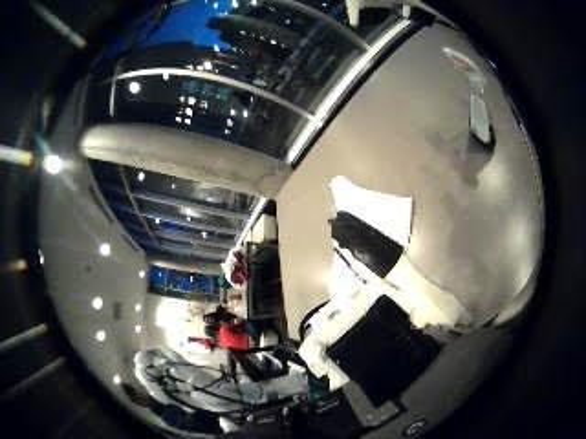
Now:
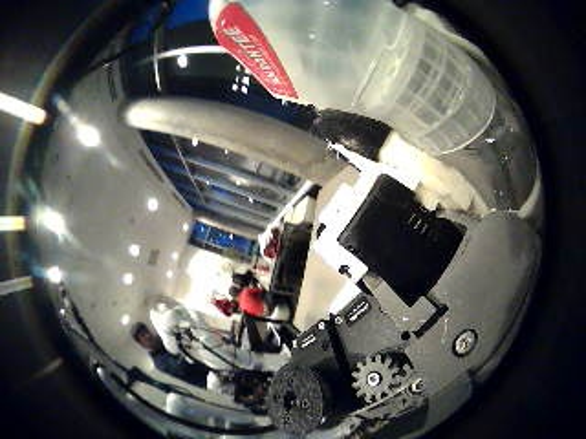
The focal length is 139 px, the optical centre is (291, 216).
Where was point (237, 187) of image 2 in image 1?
[189, 220]
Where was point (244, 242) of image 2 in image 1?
[207, 280]
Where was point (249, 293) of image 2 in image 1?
[228, 329]
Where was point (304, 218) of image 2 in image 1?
[265, 235]
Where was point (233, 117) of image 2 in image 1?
[181, 140]
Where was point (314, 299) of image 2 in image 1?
[303, 298]
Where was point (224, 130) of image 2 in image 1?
[172, 154]
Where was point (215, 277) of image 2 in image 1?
[186, 323]
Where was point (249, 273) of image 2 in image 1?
[221, 309]
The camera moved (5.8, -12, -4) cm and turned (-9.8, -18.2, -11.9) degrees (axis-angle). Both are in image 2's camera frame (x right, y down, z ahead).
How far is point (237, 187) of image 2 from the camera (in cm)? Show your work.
Match in image 1: (189, 220)
Lens distortion: too large to triangulate
Depth ≈ 410.6 cm
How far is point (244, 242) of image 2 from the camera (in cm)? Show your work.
Match in image 1: (207, 280)
Lens distortion: too large to triangulate
Depth ≈ 717.4 cm
